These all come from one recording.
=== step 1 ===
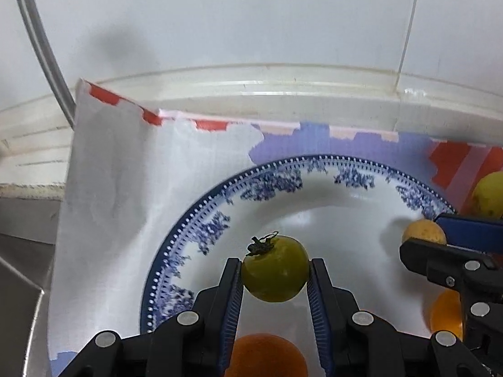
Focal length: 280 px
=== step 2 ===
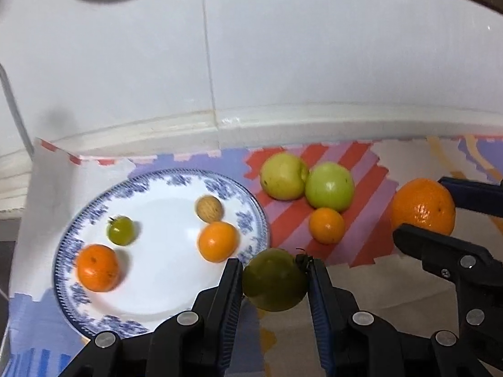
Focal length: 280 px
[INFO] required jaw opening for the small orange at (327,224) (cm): 3.4
